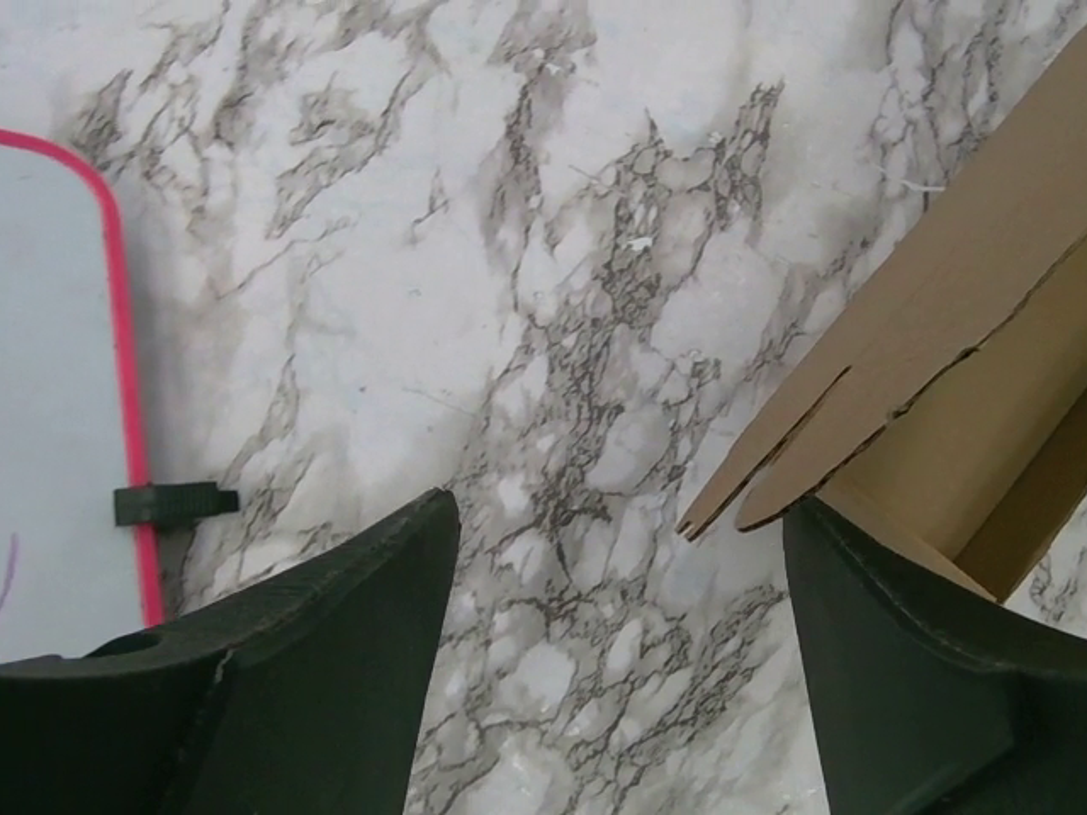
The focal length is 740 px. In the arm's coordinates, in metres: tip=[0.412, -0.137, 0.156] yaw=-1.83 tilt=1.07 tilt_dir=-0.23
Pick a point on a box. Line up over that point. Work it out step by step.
Box: at (950, 416)
Where the gripper would land: (649, 534)
Gap right in the image ≈ 0.117 m
Gap up in the image ≈ 0.044 m
Image right, in the arm's axes = (cos(yaw), sin(yaw)) = (cos(-1.83), sin(-1.83)) = (-0.256, -0.967)
Image up, in the arm's axes = (-sin(yaw), cos(yaw)) = (0.967, -0.256)
Move = gap right · image right + gap up · image up = 0.117 · (-0.256, -0.967) + 0.044 · (0.967, -0.256) = (0.013, -0.124) m
Target = tip + move = (0.412, -0.137) + (0.013, -0.124) = (0.425, -0.261) m
Length of the move = √(0.013² + (-0.124)²) = 0.125 m
Lined up before moving (within 0.02 m)? 0.125 ≥ 0.02, so no
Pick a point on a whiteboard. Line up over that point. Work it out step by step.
Whiteboard: at (39, 576)
Where the gripper would land: (649, 534)
Gap right in the image ≈ -0.192 m
Gap up in the image ≈ -0.016 m
Image right, in the arm's axes = (cos(yaw), sin(yaw)) = (cos(-1.83), sin(-1.83)) = (-0.256, -0.967)
Image up, in the arm's axes = (-sin(yaw), cos(yaw)) = (0.967, -0.256)
Move = gap right · image right + gap up · image up = -0.192 · (-0.256, -0.967) + (-0.016) · (0.967, -0.256) = (0.034, 0.190) m
Target = tip + move = (0.412, -0.137) + (0.034, 0.190) = (0.446, 0.053) m
Length of the move = √(0.034² + 0.190²) = 0.193 m
Lined up before moving (within 0.02 m)? 0.193 ≥ 0.02, so no
